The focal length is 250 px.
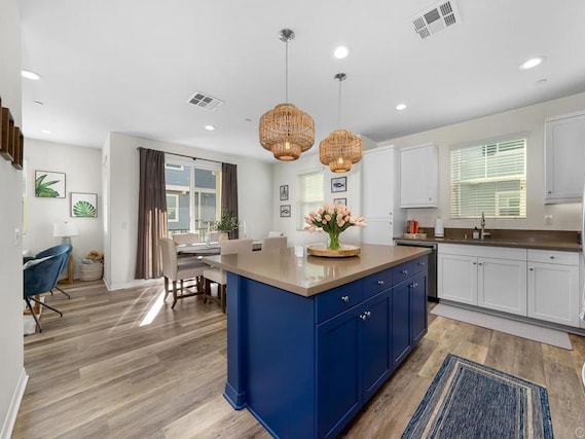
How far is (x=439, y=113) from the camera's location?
3633 mm

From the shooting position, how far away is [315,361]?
4.12 feet

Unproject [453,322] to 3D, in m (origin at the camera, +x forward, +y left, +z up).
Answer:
(3.04, -1.97, -1.25)

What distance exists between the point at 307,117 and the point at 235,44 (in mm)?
877

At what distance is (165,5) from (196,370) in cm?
282

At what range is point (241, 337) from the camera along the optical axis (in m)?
1.71

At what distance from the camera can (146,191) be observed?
482cm

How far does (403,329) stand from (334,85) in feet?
8.62

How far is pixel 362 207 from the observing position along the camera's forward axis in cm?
457

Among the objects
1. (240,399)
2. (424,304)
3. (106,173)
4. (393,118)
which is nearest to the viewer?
(240,399)

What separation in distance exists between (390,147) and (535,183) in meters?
1.95

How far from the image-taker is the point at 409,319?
2197mm

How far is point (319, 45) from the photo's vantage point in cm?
220

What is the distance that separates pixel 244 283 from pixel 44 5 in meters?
2.43

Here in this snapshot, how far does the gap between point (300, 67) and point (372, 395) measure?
289 centimetres

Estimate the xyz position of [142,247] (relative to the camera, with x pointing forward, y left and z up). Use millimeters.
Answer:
(4771, 2799, -518)

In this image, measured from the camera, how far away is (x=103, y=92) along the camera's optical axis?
306cm

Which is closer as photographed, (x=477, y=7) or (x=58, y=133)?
(x=477, y=7)

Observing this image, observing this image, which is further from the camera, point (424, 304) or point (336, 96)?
point (336, 96)

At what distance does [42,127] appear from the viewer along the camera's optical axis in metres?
4.25

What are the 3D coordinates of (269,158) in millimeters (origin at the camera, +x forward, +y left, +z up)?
(6412, 563, 1537)

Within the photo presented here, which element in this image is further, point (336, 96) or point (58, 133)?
point (58, 133)

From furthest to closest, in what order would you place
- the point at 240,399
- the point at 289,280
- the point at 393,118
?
1. the point at 393,118
2. the point at 240,399
3. the point at 289,280
